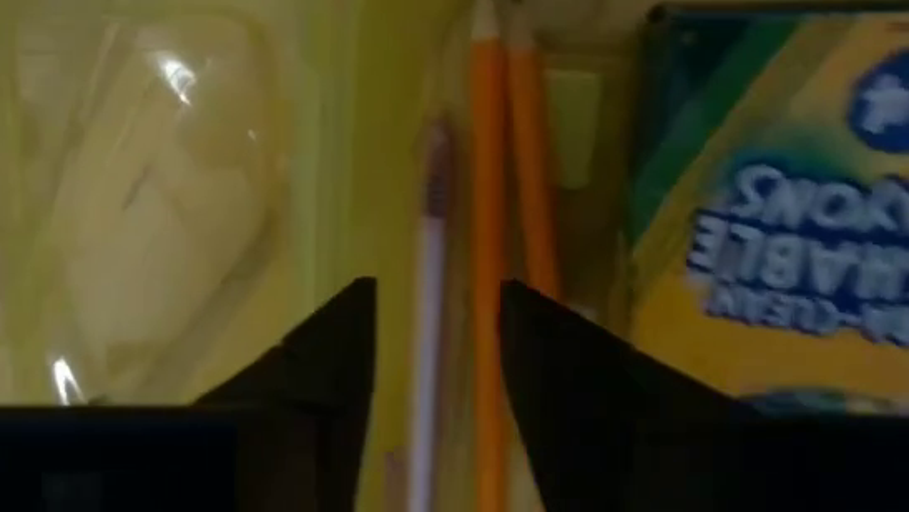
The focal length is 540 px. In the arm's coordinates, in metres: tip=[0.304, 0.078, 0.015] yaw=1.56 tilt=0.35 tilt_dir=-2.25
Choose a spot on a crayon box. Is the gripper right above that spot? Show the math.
Crayon box: at (793, 196)
Where the gripper would land: (463, 285)
Error right in the image ≈ 0.059 m
Error up in the image ≈ 0.025 m
Image right, in the arm's axes = (cos(yaw), sin(yaw)) = (cos(1.56), sin(1.56)) = (0.011, 1.000)
Image up, in the arm's axes = (-sin(yaw), cos(yaw)) = (-1.000, 0.011)
Move = error right · image right + error up · image up = 0.059 · (0.011, 1.000) + 0.025 · (-1.000, 0.011) = (-0.024, 0.059) m
New position = tip + move = (0.304, 0.078) + (-0.024, 0.059) = (0.280, 0.137) m
Length of the move = √((-0.024)² + 0.059²) = 0.064 m
Lined up (within 0.02 m)? 0.064 ≥ 0.02, so no
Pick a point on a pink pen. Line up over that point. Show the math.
Pink pen: at (432, 248)
Where the gripper would land: (463, 285)
Error right in the image ≈ -0.007 m
Error up in the image ≈ 0.009 m
Image right, in the arm's axes = (cos(yaw), sin(yaw)) = (cos(1.56), sin(1.56)) = (0.011, 1.000)
Image up, in the arm's axes = (-sin(yaw), cos(yaw)) = (-1.000, 0.011)
Move = error right · image right + error up · image up = -0.007 · (0.011, 1.000) + 0.009 · (-1.000, 0.011) = (-0.009, -0.007) m
New position = tip + move = (0.304, 0.078) + (-0.009, -0.007) = (0.295, 0.071) m
Length of the move = √((-0.009)² + (-0.007)²) = 0.011 m
Lined up before the move (within 0.02 m)? 0.011 < 0.02, so yes
